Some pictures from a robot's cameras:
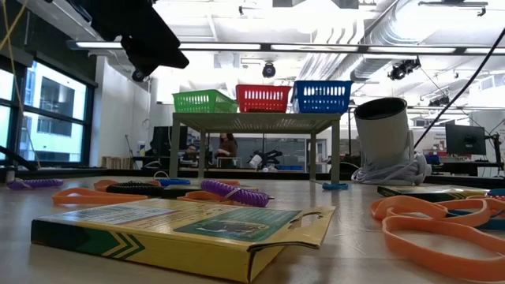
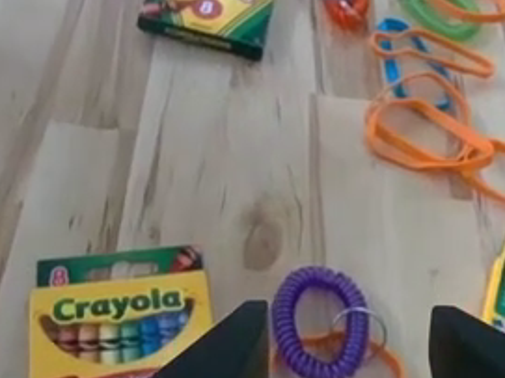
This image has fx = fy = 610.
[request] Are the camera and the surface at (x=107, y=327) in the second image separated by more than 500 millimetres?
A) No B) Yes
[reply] A
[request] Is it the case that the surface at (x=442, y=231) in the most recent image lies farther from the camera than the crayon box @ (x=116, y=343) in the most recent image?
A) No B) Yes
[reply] B
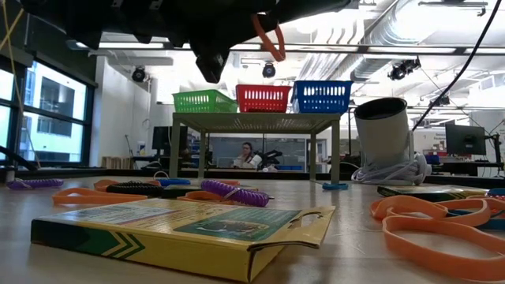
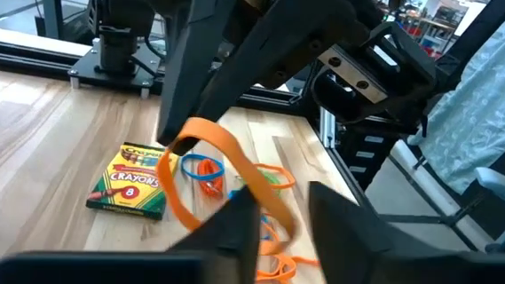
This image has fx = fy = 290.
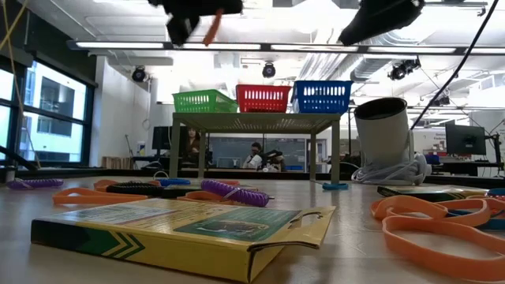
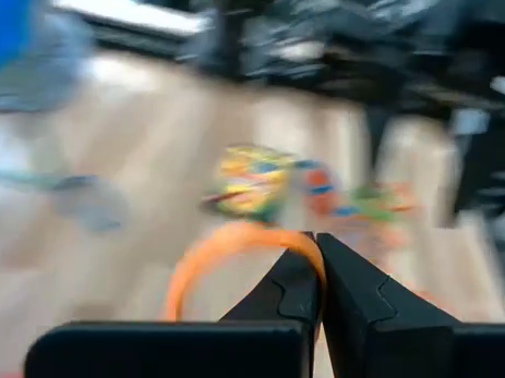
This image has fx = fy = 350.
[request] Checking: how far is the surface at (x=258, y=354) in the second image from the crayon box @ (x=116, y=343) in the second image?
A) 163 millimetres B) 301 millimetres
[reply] A
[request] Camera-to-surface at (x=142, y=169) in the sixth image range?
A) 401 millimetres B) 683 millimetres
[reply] A
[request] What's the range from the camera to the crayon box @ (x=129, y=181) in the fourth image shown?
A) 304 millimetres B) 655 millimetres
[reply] A
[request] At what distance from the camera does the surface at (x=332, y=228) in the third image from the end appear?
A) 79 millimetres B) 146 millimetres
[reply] A
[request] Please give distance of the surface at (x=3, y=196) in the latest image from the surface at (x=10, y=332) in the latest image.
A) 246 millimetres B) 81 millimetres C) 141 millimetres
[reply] C
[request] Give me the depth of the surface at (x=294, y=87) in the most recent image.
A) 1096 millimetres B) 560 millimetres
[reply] B
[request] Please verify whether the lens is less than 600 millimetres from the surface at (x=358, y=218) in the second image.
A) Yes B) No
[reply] A
